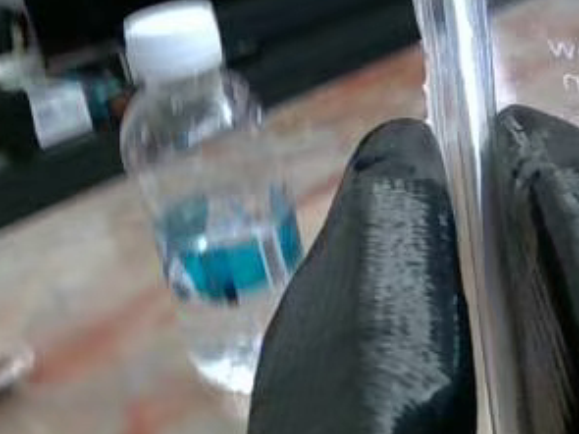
From the camera's point of view, which is nearer: the spot at (169, 150) or the spot at (156, 352)? the spot at (169, 150)
camera to the spot at (4, 124) distance pls 115.4 centimeters
Which has the lower depth value, the spot at (156, 409) or the spot at (238, 228)? the spot at (238, 228)
I'd like the distance from the camera to the spot at (201, 348). 26.6 centimeters
Checking: how far is the spot at (65, 260) from my camera right now? 46.1 centimeters
